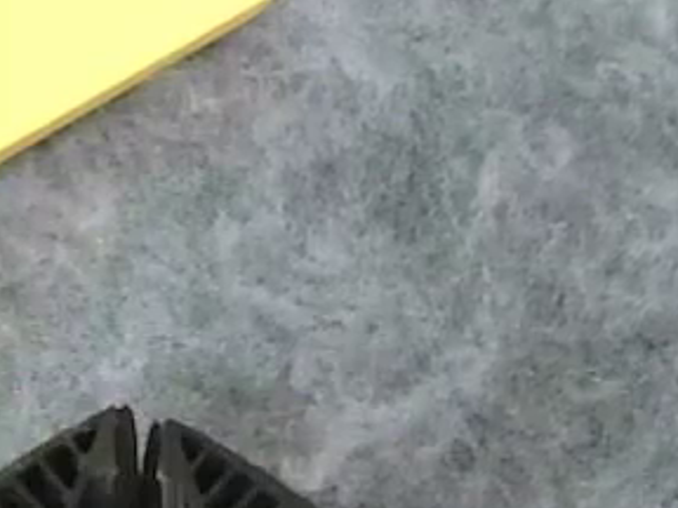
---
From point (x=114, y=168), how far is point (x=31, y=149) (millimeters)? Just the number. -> 11
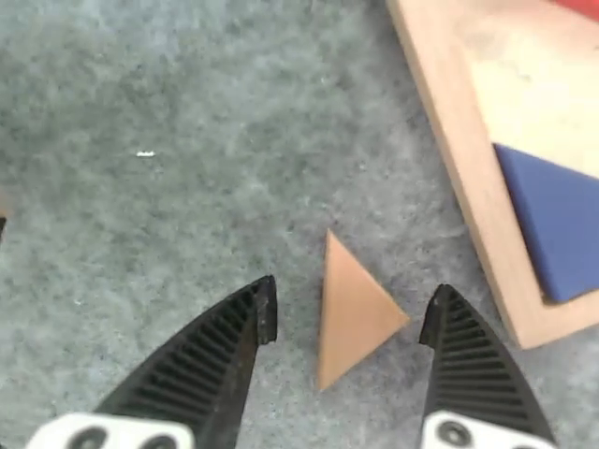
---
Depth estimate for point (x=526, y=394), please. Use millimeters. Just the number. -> 84
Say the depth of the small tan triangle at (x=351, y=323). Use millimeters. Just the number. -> 122
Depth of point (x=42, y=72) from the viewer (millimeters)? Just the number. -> 111
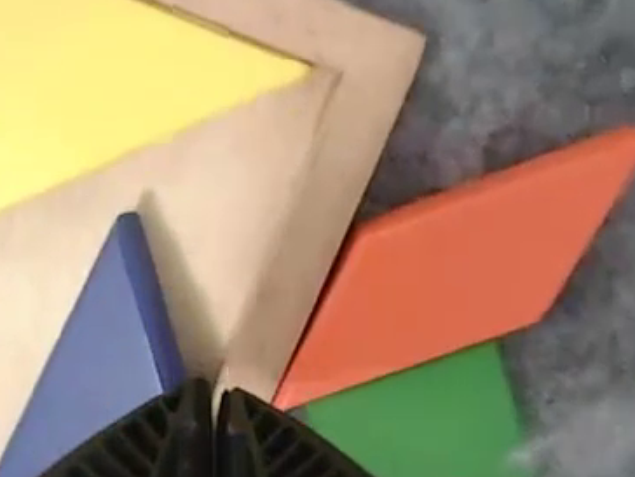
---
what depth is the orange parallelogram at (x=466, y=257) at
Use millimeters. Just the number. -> 130
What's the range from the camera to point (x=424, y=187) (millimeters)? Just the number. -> 136
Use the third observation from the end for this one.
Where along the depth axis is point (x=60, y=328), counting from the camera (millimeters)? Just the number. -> 137
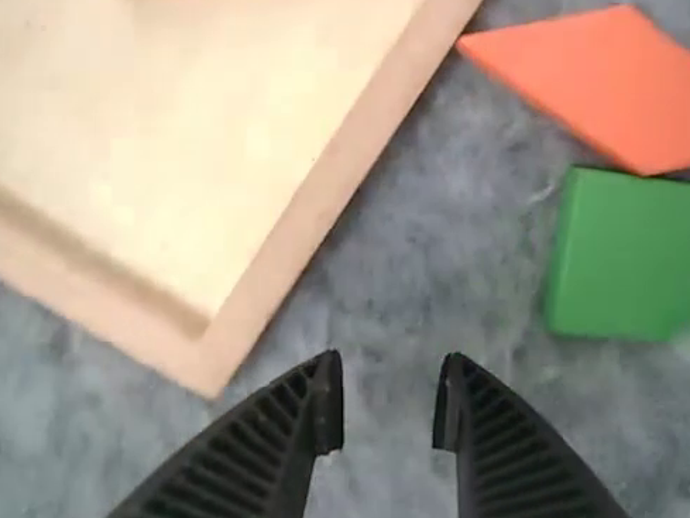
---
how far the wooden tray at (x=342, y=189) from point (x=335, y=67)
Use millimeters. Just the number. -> 26
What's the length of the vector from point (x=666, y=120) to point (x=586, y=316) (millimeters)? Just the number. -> 44
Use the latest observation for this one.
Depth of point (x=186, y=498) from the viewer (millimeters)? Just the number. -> 88
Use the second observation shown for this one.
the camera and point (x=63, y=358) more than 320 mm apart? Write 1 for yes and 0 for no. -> 0
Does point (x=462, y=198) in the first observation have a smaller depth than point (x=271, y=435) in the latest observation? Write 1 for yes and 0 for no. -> 0
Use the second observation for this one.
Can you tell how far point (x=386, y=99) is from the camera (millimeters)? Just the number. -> 112
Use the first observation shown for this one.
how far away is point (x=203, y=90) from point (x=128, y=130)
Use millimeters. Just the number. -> 12
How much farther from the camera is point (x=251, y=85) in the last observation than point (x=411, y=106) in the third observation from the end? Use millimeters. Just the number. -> 24
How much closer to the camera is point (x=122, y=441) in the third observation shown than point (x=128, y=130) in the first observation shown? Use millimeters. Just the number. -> 40
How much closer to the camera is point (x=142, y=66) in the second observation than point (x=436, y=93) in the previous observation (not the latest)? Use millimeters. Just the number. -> 21
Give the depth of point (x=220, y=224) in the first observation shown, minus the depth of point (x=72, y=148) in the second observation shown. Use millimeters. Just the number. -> 30
